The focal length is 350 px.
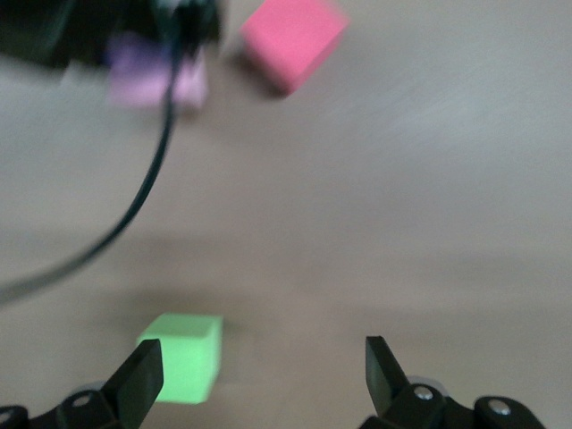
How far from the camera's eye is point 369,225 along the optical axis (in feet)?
1.158

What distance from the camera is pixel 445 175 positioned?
13.78 inches

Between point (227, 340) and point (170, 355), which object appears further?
point (227, 340)

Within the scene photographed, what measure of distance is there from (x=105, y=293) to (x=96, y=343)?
0.055 m

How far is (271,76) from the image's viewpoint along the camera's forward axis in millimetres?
319

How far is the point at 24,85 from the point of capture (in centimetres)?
32.2

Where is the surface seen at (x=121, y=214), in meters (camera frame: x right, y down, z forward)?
(-0.166, -0.002, 0.342)

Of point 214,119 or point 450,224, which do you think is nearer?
point 214,119

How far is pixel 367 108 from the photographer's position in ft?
1.109

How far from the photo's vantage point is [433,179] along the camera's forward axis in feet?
1.148

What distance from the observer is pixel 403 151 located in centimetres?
34.5

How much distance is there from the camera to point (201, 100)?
329mm

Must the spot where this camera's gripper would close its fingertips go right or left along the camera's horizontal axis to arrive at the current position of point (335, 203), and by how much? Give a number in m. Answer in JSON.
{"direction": "right", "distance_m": 0.058}

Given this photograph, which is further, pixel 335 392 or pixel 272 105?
pixel 335 392

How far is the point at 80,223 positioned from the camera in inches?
13.44

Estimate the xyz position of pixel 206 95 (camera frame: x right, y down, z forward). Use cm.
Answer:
(-7.8, -11.5, 32.9)

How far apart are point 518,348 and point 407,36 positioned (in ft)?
1.159

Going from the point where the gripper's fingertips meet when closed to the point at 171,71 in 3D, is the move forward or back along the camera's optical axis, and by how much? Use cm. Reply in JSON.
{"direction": "forward", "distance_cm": 6.4}

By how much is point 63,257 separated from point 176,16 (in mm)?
267

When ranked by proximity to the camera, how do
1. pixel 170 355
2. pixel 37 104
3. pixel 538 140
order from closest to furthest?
pixel 170 355 → pixel 37 104 → pixel 538 140

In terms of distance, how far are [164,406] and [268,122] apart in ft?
1.026

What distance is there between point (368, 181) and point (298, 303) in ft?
0.472

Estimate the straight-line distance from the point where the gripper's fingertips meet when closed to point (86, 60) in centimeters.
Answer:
17.2

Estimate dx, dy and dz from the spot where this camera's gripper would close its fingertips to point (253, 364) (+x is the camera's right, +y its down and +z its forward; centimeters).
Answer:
(-2.6, 9.6, 19.9)

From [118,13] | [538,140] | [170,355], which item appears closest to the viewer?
[118,13]

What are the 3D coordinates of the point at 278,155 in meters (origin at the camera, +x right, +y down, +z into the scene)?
(-0.010, -0.060, 0.340)

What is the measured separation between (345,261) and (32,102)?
0.340 meters
